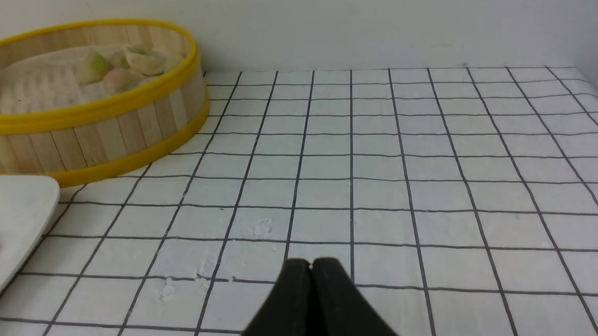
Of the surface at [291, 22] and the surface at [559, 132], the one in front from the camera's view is the surface at [559, 132].
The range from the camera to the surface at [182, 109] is 46.0 cm.
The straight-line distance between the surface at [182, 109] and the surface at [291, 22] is 19.4 cm.
